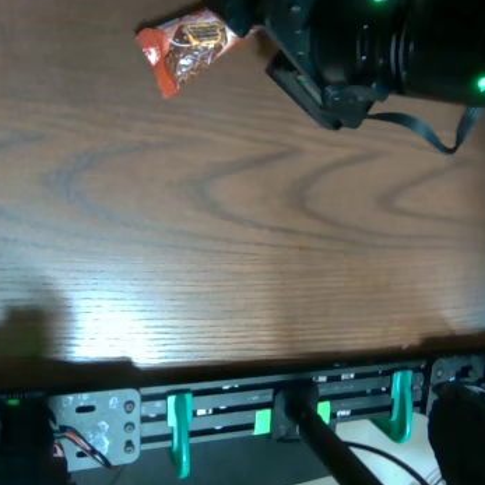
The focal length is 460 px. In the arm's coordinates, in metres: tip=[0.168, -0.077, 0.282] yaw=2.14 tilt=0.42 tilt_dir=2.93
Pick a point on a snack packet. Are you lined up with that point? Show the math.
Snack packet: pixel (189, 42)
Going straight down, the gripper lands at: (101, 233)
Error right in the image ≈ 0.067 m
Error up in the image ≈ 0.149 m
Image right, in the arm's axes = (cos(yaw), sin(yaw)) = (cos(2.14), sin(2.14)) = (-0.539, 0.842)
Image up, in the arm's axes = (-sin(yaw), cos(yaw)) = (-0.842, -0.539)
Move = error right * image right + error up * image up = 0.067 * (-0.539, 0.842) + 0.149 * (-0.842, -0.539) = (-0.162, -0.024) m
Target = tip + move = (0.168, -0.077) + (-0.162, -0.024) = (0.006, -0.101) m
Distance to move = sqrt((-0.162)^2 + (-0.024)^2) = 0.164 m
Lined up (within 0.02 m)? 0.164 >= 0.02, so no
